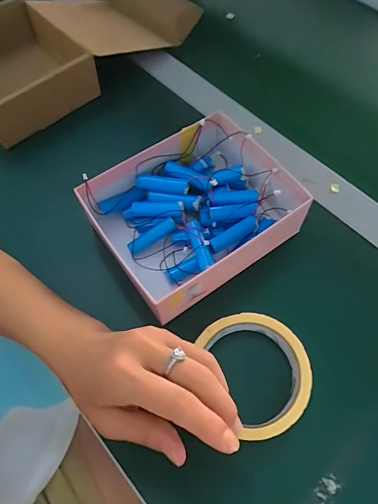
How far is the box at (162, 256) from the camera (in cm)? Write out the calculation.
Endpoints: (116, 261), (270, 154)
Physical size ≈ 17.5 cm
Size in pixels = √((270 - 116)² + (261 - 154)²) = 188 px
Focal length ≈ 370 px
Distance from the camera = focal length · physical size / size in pixels = 370 · 17.5 / 188 = 34.4 cm
